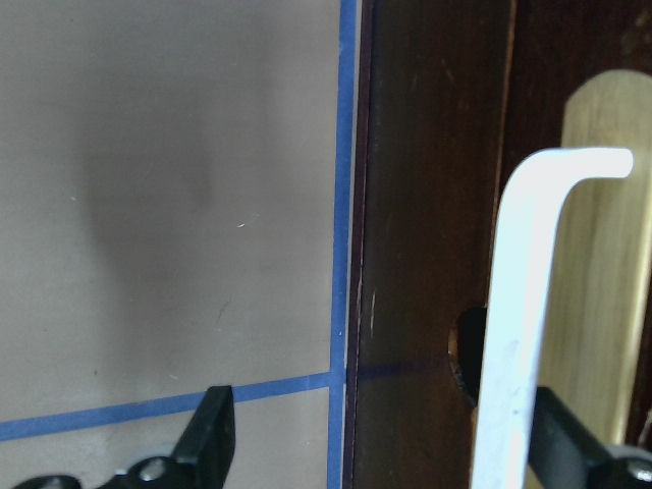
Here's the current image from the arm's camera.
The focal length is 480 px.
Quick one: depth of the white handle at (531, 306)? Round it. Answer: 0.12 m.
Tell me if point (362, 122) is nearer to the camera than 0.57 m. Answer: Yes.
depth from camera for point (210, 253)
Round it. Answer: 0.26 m.
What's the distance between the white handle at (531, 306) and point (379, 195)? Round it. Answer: 0.14 m.
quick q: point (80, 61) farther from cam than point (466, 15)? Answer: Yes.
